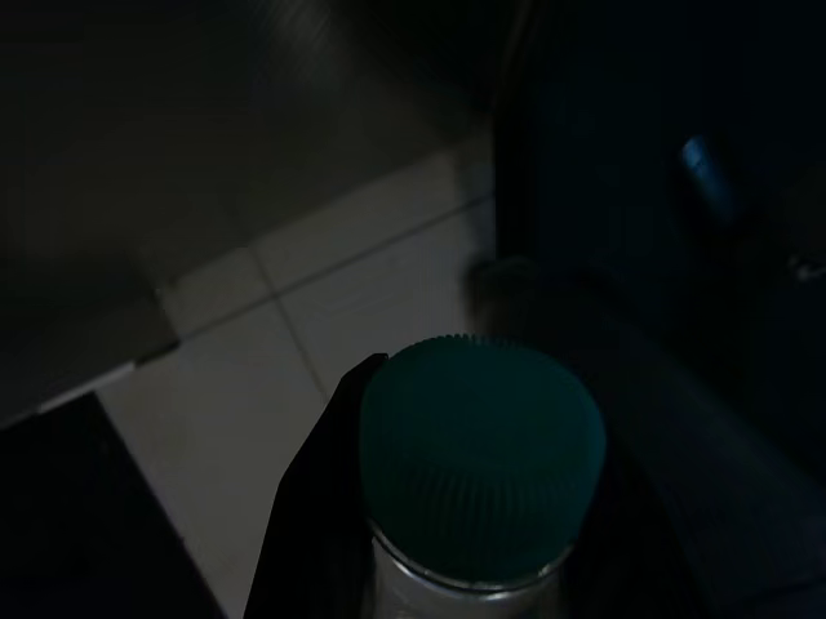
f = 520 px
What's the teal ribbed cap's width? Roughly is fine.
Approx. 0.03 m
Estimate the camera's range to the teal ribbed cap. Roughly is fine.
Approx. 0.06 m
